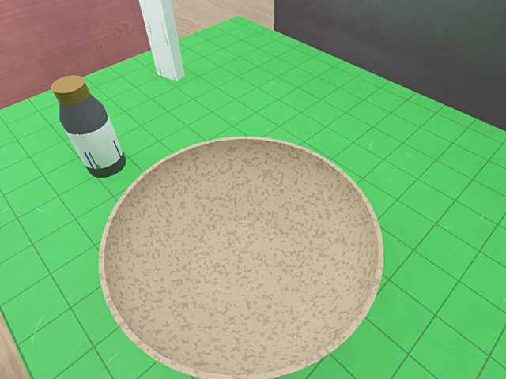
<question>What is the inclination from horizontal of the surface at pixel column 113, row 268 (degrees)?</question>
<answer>69</answer>
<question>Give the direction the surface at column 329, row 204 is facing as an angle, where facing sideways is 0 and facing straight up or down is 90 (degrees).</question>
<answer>43</answer>
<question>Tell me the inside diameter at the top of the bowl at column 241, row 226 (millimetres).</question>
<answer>206</answer>
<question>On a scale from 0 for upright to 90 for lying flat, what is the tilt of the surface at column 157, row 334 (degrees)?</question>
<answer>38</answer>
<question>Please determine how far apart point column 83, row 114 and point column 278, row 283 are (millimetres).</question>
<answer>243</answer>
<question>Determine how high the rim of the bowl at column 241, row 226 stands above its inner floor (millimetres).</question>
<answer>58</answer>
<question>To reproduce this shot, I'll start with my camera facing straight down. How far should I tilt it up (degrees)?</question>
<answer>41</answer>
